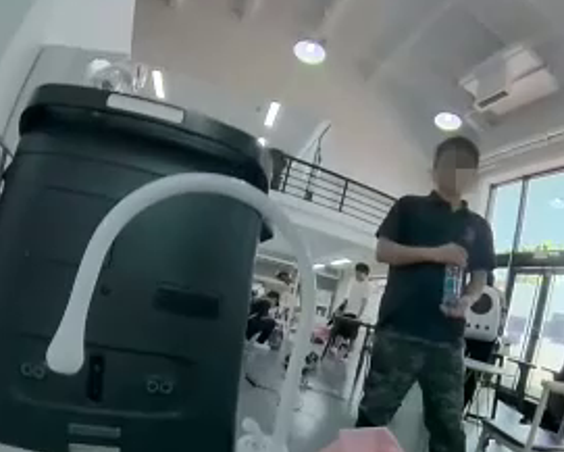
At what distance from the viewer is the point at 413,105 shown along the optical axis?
591.0 cm

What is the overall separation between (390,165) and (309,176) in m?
1.55

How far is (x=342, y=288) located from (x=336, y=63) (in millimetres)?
3995

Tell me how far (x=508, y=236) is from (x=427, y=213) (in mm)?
5057

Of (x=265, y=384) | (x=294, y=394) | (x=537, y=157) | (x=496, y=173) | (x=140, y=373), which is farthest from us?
(x=496, y=173)

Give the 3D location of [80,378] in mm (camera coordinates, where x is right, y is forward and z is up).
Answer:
(-366, 472, -234)

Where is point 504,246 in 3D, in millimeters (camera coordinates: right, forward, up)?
(3968, 4949, -118)

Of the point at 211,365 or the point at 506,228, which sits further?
the point at 506,228

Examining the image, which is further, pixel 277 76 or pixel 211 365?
pixel 277 76

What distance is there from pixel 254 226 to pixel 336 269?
5.31 m

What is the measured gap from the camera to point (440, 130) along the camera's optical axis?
234.73 inches

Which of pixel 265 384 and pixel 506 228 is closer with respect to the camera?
pixel 265 384

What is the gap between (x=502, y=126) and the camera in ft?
16.63

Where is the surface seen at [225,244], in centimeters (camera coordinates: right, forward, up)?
(-10.6, 61.1, -3.3)

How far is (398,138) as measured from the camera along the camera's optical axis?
19.634ft

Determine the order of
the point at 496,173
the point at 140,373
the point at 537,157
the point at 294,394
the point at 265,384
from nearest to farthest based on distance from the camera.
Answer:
the point at 294,394
the point at 140,373
the point at 265,384
the point at 537,157
the point at 496,173

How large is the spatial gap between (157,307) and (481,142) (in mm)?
6507

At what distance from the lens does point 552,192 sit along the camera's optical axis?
442.1 centimetres

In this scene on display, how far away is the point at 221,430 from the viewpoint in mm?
550

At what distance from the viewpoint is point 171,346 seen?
1.751ft

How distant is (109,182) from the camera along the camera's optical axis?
55.5cm

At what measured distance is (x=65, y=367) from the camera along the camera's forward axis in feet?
0.67

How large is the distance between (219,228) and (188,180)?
1.153 feet
